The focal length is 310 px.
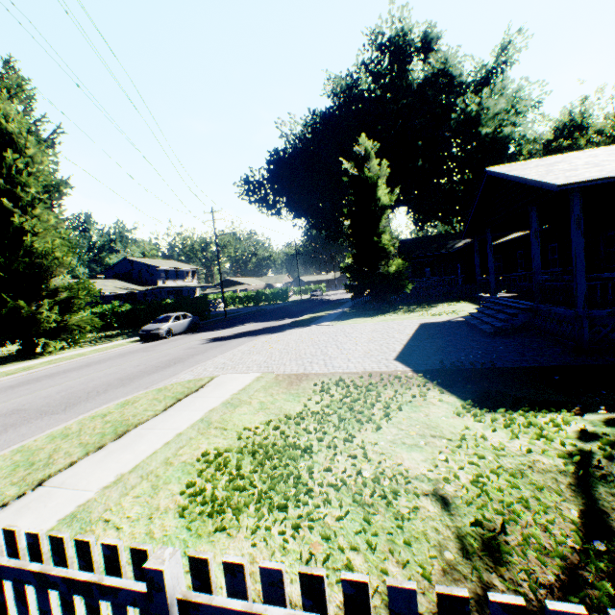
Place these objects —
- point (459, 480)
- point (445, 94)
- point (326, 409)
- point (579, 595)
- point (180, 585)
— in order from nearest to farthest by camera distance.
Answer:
point (180, 585), point (579, 595), point (459, 480), point (326, 409), point (445, 94)

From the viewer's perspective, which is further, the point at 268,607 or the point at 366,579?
the point at 268,607

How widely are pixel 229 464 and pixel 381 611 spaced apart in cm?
257

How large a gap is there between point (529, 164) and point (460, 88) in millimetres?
42593

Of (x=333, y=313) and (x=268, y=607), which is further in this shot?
(x=333, y=313)

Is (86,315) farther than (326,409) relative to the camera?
Yes

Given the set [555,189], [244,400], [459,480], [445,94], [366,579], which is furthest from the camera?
[445,94]

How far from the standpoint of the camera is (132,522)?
3.69 m

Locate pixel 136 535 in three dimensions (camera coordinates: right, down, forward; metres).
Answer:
(-1.93, 2.58, 3.48)

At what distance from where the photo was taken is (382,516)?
3.54 m

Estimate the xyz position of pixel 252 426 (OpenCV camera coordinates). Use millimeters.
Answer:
(-1075, 2308, 5980)

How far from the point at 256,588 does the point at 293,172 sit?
48777mm

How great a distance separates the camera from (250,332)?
1962 centimetres

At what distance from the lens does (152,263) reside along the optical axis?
4806 centimetres

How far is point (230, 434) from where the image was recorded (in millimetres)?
5707

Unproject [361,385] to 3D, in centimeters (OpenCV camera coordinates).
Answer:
(131, 189, 743)

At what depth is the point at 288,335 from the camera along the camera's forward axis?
53.7 ft

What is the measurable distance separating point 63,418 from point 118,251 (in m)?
84.2

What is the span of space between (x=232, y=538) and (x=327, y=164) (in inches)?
1908

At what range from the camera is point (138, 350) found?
17500 millimetres

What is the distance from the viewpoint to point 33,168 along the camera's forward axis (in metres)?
19.6

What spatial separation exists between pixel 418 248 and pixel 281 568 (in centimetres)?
3249

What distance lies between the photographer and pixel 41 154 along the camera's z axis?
19.4 meters
